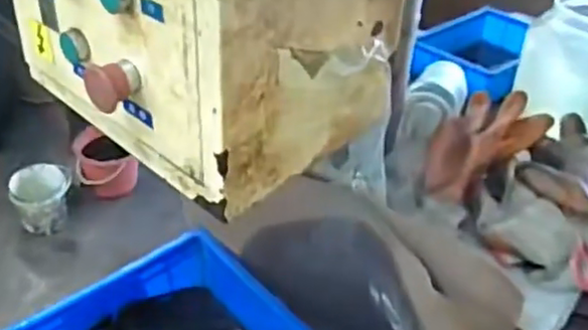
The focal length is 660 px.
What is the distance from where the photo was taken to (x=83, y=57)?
20.33 inches

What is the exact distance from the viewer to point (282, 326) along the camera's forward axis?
0.780 metres

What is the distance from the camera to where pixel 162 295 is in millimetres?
847

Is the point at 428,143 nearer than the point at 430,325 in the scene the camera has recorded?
No

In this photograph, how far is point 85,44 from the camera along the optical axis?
515 millimetres

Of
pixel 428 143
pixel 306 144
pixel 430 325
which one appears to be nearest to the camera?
pixel 306 144

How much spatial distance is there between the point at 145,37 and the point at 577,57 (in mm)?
516

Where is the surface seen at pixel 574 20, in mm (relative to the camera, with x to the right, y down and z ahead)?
(305, -163, 776)

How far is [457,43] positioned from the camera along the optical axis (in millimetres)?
1083

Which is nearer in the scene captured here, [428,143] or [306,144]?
[306,144]

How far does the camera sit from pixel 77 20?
0.508 metres

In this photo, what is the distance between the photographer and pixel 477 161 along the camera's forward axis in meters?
0.684

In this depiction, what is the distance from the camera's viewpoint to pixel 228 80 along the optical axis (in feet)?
1.370

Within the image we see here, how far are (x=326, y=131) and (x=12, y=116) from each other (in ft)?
6.026

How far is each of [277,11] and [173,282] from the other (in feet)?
1.661

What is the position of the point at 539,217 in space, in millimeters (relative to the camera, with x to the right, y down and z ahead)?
(208, 43, 625)

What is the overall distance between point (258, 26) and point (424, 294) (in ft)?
0.946

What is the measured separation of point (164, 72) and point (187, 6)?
0.235 ft

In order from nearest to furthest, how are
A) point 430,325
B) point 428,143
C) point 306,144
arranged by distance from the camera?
point 306,144
point 430,325
point 428,143

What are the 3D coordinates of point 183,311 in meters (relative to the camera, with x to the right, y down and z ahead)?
(-0.142, 0.183, 0.847)

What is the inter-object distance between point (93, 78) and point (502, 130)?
422 millimetres

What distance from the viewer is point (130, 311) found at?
827 millimetres
